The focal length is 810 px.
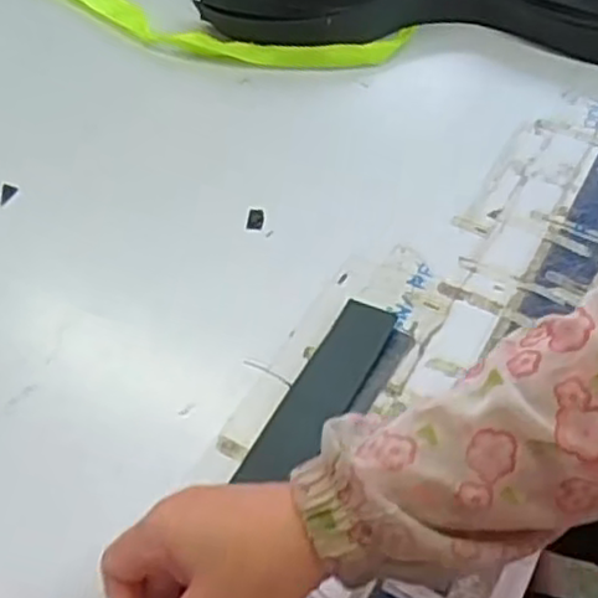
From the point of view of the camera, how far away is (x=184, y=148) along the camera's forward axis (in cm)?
67.9

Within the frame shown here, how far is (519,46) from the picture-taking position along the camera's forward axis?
746 millimetres

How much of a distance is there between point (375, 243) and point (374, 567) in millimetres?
292

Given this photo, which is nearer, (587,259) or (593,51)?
(587,259)

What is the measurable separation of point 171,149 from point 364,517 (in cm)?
40.5

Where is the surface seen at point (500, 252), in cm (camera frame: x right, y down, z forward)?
(15.3, -3.5, 60.3)

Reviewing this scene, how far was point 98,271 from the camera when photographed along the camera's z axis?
0.63 metres

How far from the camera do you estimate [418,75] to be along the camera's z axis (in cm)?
74.0

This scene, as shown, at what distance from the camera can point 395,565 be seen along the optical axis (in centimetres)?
37.2

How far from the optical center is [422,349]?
1.837ft

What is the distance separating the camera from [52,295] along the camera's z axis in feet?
2.07

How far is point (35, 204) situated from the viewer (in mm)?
654

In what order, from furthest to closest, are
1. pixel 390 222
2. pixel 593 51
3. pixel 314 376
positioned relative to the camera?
pixel 593 51
pixel 390 222
pixel 314 376

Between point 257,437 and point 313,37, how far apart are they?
378 mm

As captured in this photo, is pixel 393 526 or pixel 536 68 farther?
pixel 536 68

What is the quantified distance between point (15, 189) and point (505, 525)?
470 mm

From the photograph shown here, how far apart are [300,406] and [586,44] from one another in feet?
1.43

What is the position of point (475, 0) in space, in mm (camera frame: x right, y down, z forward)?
(168, -285, 743)

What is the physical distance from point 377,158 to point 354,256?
0.374ft

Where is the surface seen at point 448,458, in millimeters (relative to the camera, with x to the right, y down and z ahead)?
(67, 71, 365)

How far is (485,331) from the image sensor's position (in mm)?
571

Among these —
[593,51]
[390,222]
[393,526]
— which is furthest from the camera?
[593,51]
